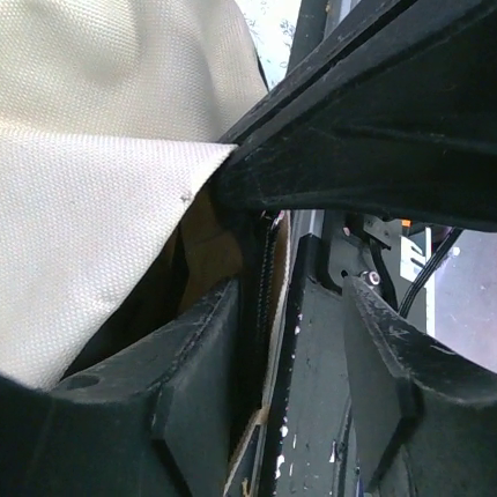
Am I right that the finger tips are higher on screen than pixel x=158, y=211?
no
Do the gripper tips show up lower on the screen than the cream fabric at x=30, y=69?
yes
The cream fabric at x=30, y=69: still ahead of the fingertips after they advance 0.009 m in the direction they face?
yes
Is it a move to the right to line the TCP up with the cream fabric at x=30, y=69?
no
